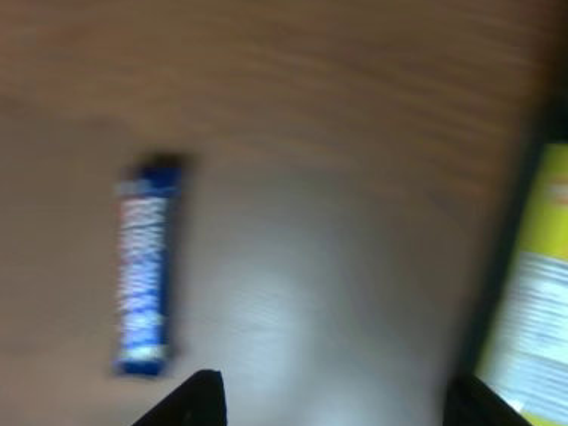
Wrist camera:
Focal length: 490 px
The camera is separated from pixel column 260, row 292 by 33.0 centimeters.
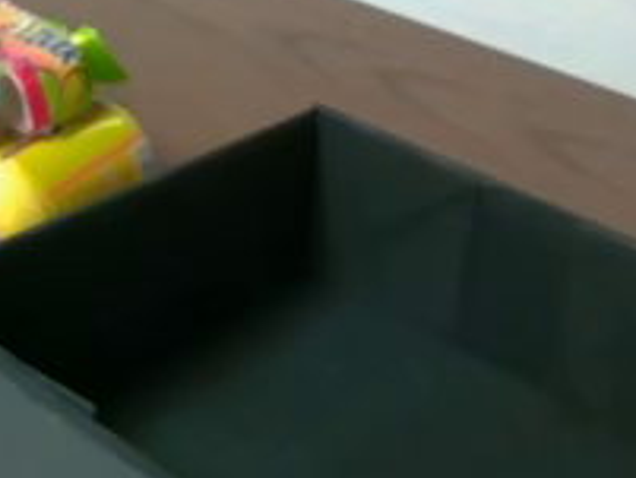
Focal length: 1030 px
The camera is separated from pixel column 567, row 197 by 53.8 centimeters.
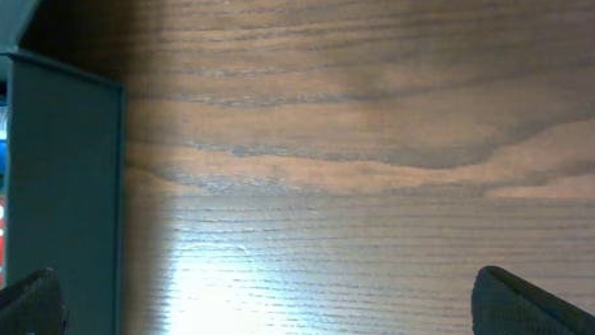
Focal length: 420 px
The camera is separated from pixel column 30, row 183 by 16.2 centimeters.
